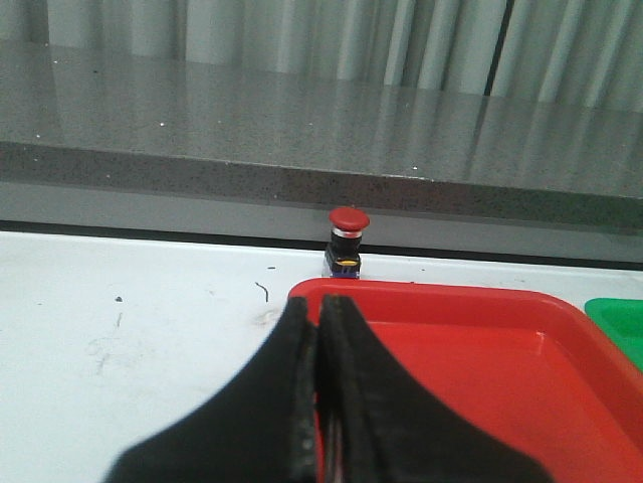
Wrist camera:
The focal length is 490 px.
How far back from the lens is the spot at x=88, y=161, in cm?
49.2 cm
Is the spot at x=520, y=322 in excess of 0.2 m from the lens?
yes
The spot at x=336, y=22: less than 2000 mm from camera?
yes
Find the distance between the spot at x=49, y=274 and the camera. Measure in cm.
45.1 cm
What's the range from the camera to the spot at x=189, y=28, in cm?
106.6 cm
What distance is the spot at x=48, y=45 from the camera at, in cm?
104.2 cm
